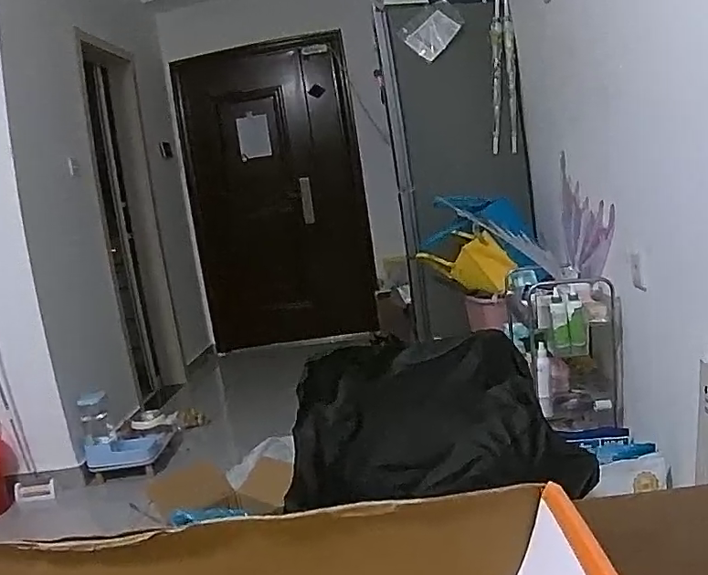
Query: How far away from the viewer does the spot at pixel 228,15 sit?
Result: 4.40 meters
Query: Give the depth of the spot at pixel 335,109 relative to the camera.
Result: 4.50 meters
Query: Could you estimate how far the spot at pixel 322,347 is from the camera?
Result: 4.48 meters
